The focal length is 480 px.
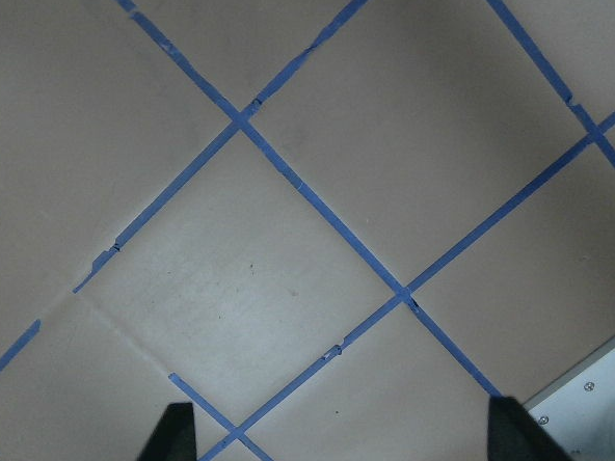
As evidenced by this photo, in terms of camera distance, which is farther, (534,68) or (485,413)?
(485,413)

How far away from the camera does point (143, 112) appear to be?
458 millimetres

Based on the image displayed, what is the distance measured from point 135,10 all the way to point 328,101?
0.629ft

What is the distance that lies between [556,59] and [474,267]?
20.9 cm

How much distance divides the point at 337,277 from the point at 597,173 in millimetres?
274

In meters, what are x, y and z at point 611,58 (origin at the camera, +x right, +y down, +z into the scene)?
(0.279, -0.158, 0.446)

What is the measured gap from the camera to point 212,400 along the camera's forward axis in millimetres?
536

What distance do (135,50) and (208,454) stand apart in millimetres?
441

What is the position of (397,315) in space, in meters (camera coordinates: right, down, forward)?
(0.095, 0.089, 0.510)

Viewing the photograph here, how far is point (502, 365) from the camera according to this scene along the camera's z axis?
1.723ft

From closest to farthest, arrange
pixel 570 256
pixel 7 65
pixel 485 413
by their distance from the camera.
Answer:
1. pixel 7 65
2. pixel 570 256
3. pixel 485 413

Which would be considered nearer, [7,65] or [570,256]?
[7,65]

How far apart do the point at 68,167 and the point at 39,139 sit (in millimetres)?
36

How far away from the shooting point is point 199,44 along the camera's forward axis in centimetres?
44.3

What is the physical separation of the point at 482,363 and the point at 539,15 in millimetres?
350

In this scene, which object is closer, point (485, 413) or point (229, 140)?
point (229, 140)

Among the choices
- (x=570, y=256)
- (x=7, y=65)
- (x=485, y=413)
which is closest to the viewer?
(x=7, y=65)

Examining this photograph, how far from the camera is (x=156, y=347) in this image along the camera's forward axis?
52.0cm

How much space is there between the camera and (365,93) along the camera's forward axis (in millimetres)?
453

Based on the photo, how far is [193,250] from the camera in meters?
0.493

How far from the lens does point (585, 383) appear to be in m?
0.521

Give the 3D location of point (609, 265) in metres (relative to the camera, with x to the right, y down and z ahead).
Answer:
(0.309, 0.036, 0.496)

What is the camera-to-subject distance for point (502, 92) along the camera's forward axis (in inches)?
17.84
